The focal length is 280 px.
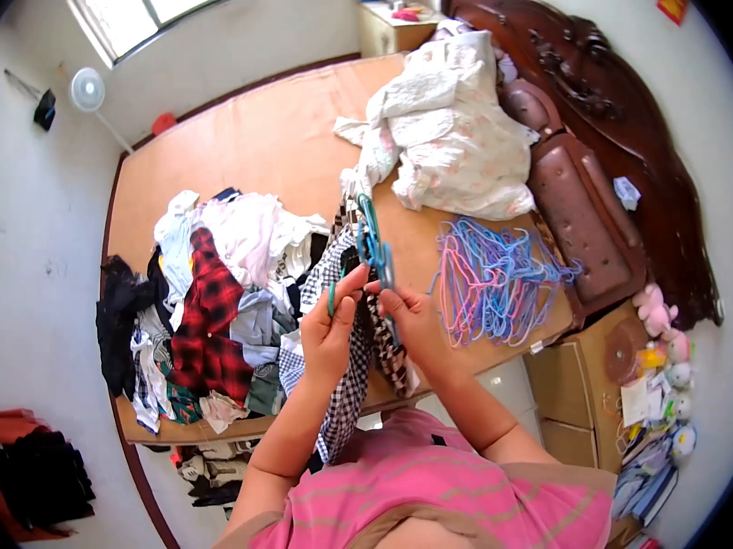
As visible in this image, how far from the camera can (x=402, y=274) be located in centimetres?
101.9

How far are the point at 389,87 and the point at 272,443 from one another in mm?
1159

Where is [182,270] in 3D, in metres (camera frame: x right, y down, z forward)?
(-0.684, -0.012, 0.891)

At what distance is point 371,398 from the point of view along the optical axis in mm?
846

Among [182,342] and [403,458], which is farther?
[182,342]

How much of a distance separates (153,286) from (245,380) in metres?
0.56

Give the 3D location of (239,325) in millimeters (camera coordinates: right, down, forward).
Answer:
(-387, 158, 793)

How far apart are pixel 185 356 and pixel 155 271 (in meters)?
0.46

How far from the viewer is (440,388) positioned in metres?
0.35

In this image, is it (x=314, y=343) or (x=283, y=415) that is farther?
(x=283, y=415)

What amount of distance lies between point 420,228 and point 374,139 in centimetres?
43.5

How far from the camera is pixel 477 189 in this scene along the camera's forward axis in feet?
3.04

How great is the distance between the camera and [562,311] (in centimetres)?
89.5

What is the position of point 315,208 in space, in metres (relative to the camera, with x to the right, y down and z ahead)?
(-0.195, -0.254, 1.048)

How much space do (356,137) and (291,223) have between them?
0.48m

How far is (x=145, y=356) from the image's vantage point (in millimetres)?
819

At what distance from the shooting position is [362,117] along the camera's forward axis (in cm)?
115.6

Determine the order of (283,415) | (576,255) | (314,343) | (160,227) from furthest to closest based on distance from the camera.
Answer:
(160,227), (576,255), (283,415), (314,343)

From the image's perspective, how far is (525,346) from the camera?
0.88 m

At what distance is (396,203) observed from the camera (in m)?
1.07

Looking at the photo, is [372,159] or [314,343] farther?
[372,159]

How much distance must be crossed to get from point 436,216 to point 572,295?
638mm

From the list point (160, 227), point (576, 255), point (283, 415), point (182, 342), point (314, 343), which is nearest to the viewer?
point (314, 343)
